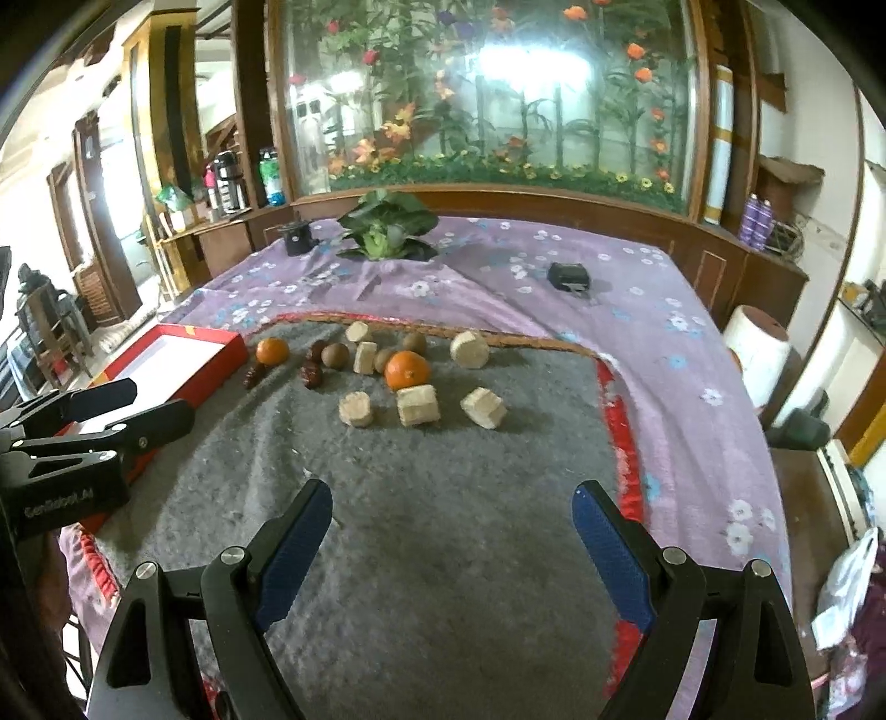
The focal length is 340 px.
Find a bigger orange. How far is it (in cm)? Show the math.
Pixel: (407, 368)
Opposite edges: (384, 374), (428, 363)
Size in the image = sqrt((428 - 384)^2 + (374 - 363)^2) = 45 px
Real size ≈ 3.4 cm
Distance from the camera = focal length * real size / size in the image = 340 * 3.4 / 45 = 25.7 cm
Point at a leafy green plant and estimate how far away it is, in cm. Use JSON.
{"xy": [386, 223], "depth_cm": 45.7}
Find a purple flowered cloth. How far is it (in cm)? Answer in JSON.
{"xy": [709, 476], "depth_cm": 19.6}
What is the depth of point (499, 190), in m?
1.121
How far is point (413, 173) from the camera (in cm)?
120.6
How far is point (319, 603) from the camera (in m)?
0.154
